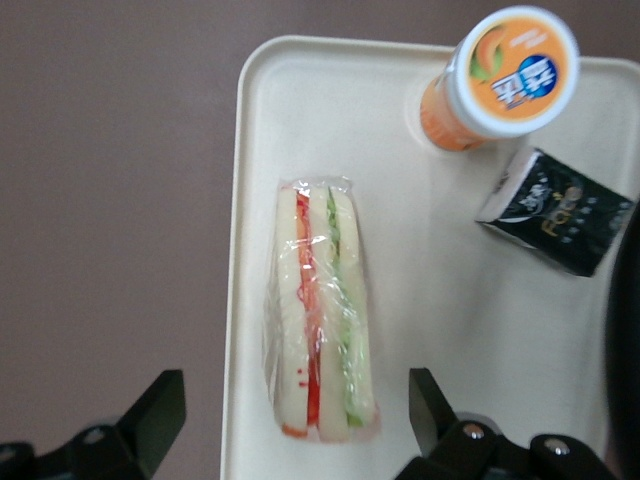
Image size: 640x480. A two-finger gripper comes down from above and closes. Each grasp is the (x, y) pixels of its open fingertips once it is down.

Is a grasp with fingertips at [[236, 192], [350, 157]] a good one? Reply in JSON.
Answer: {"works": false, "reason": "slips"}

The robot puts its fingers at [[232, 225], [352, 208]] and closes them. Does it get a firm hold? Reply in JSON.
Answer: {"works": false, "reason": "off_balance"}

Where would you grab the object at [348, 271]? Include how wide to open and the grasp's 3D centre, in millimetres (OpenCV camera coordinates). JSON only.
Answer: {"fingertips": [[246, 301], [384, 294]], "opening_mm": 72, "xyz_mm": [-5, 30, 202]}

